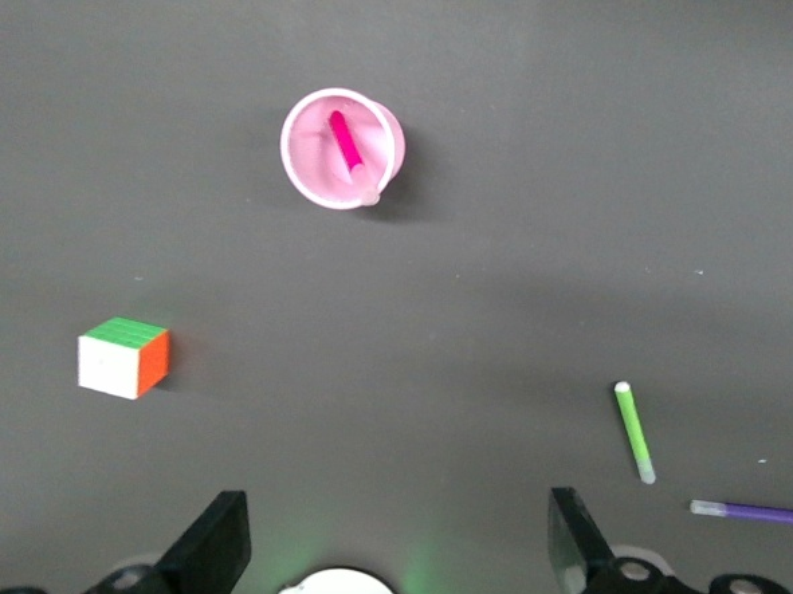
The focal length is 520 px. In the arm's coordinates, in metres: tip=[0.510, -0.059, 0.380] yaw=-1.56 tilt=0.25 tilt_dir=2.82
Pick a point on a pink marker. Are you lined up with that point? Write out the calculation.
Pink marker: pixel (358, 174)
Spot straight below the gripper: (454, 267)
Gap right in the picture ≈ -0.074 m
Gap up in the picture ≈ 0.094 m
Picture right, in the arm's axes = (cos(yaw), sin(yaw)) = (cos(-1.56), sin(-1.56)) = (0.011, -1.000)
Picture up, in the arm's axes = (-sin(yaw), cos(yaw)) = (1.000, 0.011)
Move = gap right * picture right + gap up * picture up = -0.074 * (0.011, -1.000) + 0.094 * (1.000, 0.011) = (0.093, 0.075) m
Goal = tip + move = (0.510, -0.059) + (0.093, 0.075) = (0.603, 0.016) m
Length of the move = sqrt(0.093^2 + 0.075^2) = 0.119 m
Lined up (within 0.02 m)? 0.119 >= 0.02, so no
